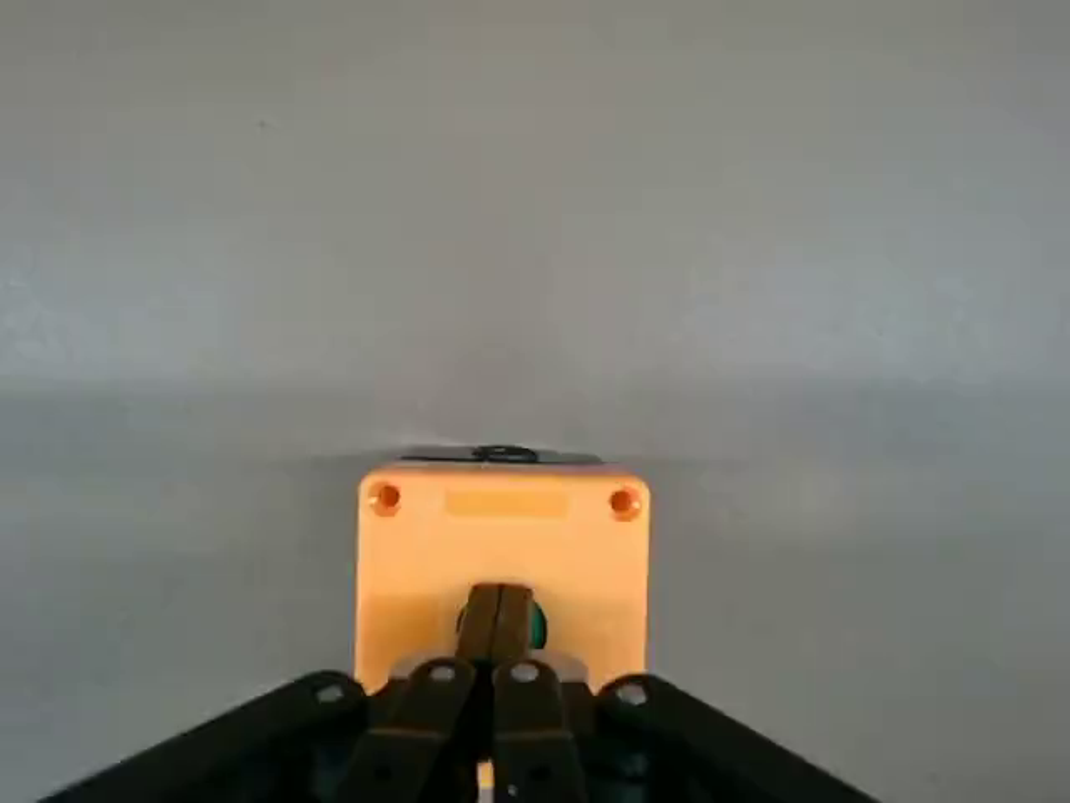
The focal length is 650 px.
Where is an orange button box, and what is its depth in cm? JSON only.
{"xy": [502, 536], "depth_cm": 17.0}
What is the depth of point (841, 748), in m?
0.241
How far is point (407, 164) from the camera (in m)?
0.222
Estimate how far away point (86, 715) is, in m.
0.225
